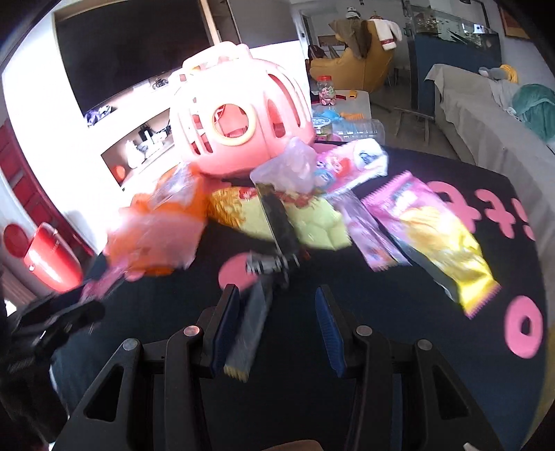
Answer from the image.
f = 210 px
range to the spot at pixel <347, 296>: 5.7 in
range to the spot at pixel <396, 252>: 5.5 in
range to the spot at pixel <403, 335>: 4.5 in
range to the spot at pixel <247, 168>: 9.9 in
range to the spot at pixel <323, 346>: 4.9 in
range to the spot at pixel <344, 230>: 6.1 in
